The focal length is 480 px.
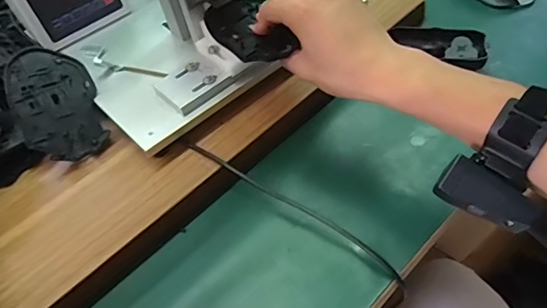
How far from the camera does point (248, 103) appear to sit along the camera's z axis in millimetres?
501

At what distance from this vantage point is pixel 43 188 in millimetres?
474

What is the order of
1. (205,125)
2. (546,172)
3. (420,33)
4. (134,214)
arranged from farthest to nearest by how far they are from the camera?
1. (420,33)
2. (205,125)
3. (134,214)
4. (546,172)

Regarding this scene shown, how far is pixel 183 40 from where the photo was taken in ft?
1.782

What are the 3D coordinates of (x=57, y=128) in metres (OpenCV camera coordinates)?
(-0.206, -0.025, 0.487)

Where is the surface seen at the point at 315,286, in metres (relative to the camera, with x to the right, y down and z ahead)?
(0.035, 0.109, 0.399)

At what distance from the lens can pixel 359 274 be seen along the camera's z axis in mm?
402

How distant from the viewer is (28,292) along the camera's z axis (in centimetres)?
40.1

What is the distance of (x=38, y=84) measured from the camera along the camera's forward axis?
0.490 metres

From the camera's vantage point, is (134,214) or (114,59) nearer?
(134,214)

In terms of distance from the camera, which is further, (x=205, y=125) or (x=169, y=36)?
(x=169, y=36)

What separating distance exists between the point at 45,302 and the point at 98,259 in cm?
4.8

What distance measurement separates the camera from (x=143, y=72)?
51.8 cm

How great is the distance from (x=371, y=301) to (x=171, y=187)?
203 millimetres

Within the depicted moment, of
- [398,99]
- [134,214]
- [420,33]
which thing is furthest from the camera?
[420,33]

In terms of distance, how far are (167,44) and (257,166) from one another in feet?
0.603

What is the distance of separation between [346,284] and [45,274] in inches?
9.61

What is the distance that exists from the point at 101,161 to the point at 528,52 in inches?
19.68

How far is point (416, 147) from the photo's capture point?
467 mm

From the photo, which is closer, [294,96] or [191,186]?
[191,186]

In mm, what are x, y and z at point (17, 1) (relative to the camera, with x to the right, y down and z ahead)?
(-259, -156, 515)

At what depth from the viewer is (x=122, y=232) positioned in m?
0.432
